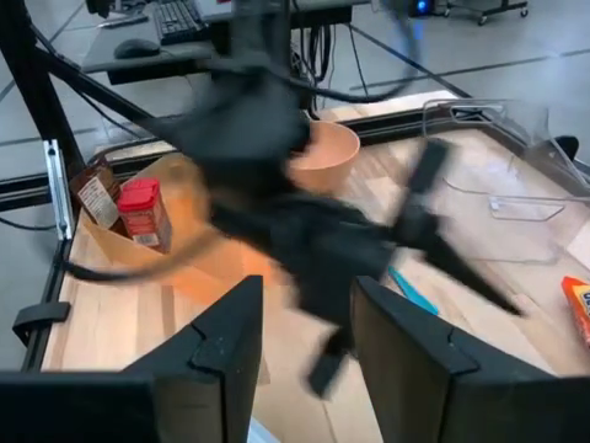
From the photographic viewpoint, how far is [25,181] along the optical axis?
65.8 cm

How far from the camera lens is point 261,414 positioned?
364 millimetres

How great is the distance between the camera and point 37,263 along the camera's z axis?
5.992ft

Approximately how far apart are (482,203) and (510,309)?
22.7 cm

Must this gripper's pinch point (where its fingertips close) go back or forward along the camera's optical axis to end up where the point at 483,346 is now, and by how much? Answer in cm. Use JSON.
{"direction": "back", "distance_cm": 4.0}

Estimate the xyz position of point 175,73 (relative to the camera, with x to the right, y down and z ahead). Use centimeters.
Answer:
(-33.2, -40.9, 108.4)

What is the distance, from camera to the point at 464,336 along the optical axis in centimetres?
7.3

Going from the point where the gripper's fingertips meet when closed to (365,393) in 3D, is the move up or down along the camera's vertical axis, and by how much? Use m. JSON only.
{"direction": "down", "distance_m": 0.141}

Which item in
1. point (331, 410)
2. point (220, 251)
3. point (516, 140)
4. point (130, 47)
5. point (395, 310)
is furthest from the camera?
point (130, 47)

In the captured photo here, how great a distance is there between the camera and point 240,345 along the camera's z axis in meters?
0.069

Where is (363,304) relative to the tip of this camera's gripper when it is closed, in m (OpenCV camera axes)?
(0.012, 0.000, -0.015)

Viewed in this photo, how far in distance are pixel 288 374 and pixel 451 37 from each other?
4541 mm

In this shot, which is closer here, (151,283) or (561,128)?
(151,283)

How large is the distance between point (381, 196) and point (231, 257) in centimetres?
25.3

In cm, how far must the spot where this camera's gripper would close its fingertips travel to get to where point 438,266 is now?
16.2

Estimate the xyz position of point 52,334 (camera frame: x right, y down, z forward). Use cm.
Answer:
(-27.8, 12.9, 43.8)

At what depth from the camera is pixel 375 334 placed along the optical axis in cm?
8.7

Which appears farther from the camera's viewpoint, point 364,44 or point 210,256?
point 364,44

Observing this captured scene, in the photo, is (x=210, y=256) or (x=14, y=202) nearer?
(x=210, y=256)

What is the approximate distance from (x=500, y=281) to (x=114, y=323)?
0.453 metres

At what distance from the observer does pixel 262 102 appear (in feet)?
0.731

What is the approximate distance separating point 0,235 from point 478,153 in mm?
2282

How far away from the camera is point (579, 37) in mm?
3873

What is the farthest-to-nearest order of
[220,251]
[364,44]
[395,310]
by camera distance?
[364,44] → [220,251] → [395,310]

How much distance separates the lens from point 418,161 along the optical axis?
23.9cm

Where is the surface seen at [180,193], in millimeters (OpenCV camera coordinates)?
(-188, -45, 641)

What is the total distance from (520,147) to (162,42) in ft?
3.078
